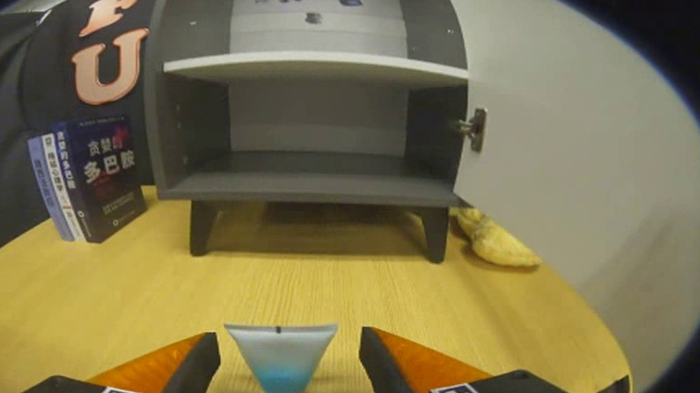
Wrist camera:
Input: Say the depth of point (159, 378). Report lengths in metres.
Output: 0.072 metres
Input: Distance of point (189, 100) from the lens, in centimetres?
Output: 37.6 centimetres
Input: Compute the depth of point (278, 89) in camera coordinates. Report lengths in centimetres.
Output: 56.0 centimetres
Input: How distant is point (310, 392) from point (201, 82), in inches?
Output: 19.6 inches
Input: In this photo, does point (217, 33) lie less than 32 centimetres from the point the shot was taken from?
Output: no
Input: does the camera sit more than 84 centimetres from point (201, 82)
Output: no
